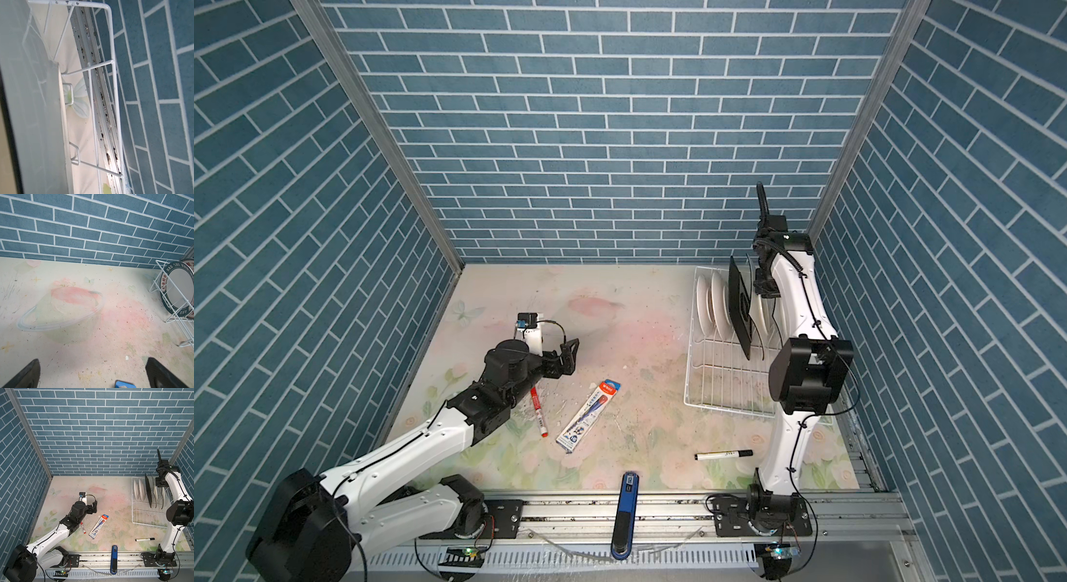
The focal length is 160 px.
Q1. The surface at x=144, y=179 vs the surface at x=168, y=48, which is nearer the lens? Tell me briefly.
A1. The surface at x=168, y=48 is closer.

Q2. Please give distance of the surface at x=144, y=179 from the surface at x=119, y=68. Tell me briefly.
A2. It's about 23.3 cm.

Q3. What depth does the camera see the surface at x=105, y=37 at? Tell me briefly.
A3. Roughly 37.1 cm from the viewpoint.

